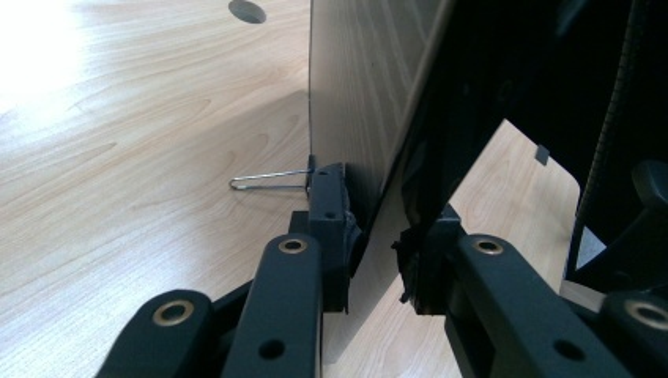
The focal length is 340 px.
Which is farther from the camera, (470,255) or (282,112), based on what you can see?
(282,112)

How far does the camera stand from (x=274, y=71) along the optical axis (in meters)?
0.401

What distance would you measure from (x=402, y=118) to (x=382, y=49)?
0.022 m

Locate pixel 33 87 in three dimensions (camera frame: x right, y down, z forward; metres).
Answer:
(-0.242, -0.082, 0.274)

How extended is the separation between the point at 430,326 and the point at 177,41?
1.257ft

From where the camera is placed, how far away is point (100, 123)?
0.280 m

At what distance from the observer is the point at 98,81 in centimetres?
30.1

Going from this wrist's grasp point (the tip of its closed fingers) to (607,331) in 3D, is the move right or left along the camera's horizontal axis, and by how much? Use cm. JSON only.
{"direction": "right", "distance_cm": 3.9}

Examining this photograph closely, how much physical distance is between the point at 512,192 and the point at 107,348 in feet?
1.520

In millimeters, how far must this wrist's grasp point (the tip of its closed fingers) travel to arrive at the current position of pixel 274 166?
227

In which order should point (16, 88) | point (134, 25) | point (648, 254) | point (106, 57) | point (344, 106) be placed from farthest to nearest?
point (648, 254) > point (134, 25) > point (106, 57) > point (16, 88) > point (344, 106)

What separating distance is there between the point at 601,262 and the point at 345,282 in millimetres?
551

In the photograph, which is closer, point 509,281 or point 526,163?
point 509,281

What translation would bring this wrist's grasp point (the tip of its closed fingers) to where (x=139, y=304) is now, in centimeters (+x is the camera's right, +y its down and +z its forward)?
(-13.8, 7.4, 11.2)

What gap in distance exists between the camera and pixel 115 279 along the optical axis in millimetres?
225

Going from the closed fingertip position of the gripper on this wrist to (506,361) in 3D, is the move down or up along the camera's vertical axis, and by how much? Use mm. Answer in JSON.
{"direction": "down", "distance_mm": 26}

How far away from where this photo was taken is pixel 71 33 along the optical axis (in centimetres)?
31.6

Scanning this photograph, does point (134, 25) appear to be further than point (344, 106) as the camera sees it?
Yes

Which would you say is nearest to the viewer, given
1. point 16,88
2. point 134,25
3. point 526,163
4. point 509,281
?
point 509,281

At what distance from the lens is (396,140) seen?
0.064 meters

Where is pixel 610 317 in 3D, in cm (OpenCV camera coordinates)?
(4.9, 2.3, 6.0)

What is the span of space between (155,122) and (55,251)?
0.428 ft

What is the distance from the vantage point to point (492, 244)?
79 mm

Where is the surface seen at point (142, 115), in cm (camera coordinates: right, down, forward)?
(-16.8, -6.5, 30.0)

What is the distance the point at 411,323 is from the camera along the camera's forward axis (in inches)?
11.66

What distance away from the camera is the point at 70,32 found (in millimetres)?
317

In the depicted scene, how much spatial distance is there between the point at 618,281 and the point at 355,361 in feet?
1.395
